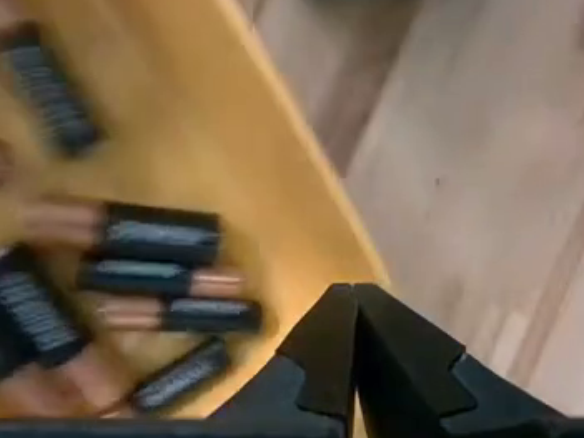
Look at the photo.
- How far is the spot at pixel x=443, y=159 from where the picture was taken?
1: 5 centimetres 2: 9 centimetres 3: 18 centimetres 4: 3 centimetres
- 3
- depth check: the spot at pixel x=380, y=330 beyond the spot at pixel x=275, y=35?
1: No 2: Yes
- 1
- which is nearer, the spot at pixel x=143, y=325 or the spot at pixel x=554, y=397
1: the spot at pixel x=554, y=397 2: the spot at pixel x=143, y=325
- 2
